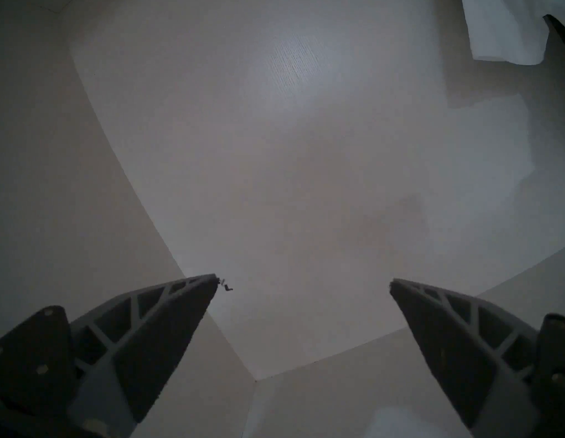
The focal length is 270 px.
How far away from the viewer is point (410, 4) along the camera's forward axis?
0.386 metres

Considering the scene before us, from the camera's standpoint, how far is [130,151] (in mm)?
524

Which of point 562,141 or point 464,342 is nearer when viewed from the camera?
point 464,342

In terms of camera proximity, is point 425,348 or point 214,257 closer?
point 425,348

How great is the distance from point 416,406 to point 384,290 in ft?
0.711

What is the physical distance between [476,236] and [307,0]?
0.541 metres

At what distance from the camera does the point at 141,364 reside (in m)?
0.073

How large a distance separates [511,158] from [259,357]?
68.8 centimetres

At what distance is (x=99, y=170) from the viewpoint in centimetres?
47.8

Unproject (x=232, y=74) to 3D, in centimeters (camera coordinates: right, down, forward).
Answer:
(-9.0, -25.6, 45.9)

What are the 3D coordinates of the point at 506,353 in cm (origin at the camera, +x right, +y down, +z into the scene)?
(5.4, 3.4, 5.4)

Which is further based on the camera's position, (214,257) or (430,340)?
(214,257)

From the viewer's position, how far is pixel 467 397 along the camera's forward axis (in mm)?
60

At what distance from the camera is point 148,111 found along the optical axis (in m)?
0.496

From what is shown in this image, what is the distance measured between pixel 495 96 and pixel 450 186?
0.616ft

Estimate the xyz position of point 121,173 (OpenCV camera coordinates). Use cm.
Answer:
(-32.5, -9.0, 52.8)

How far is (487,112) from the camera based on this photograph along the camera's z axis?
1.375 feet

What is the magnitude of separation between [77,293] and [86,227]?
0.110 metres

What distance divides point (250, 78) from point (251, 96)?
0.102 feet

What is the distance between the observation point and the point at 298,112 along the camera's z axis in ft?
1.520

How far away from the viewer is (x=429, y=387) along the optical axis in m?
0.418
